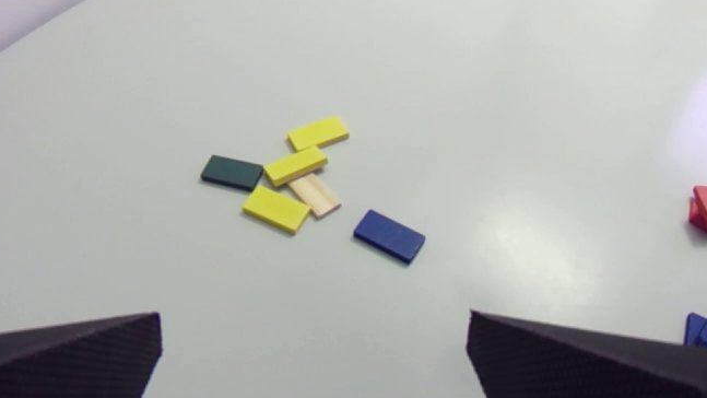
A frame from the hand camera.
Input: I want to know how far the point at (316, 115) is from the camera. In millimetres, please.
Output: From the viewpoint of this photo, the point at (316, 115) is 386 mm away.
Input: How far off is the blue brick at (390, 235) from the point at (624, 248)? In millimetres, please.
Output: The actual distance between the point at (624, 248) and the blue brick at (390, 235) is close to 169 mm.
Input: The blue brick at (390, 235) is how far from the camera? In millimetres, please.
Output: The image puts the blue brick at (390, 235) at a depth of 314 mm.
Input: how far apart the point at (491, 117) and the point at (455, 103)
In millimetres, please.
Output: As the crow flies, the point at (491, 117) to the point at (455, 103) is 32 mm.
Input: How far apart, point to point, are the point at (316, 115) and the point at (584, 303)? In millimetres, please.
Output: From the point at (316, 115) to the point at (584, 303) it is 241 mm.
